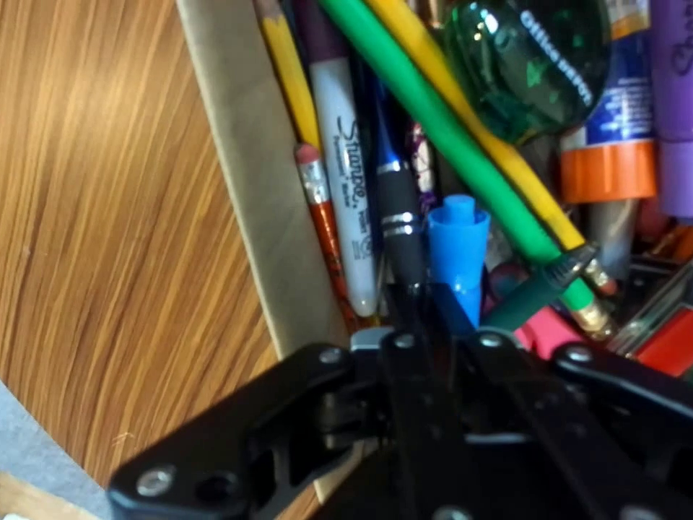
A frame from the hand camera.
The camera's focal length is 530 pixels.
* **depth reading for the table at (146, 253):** 0.25 m
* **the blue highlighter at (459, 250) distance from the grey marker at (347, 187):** 0.04 m
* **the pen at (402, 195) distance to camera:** 0.16 m
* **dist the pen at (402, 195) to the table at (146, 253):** 0.15 m
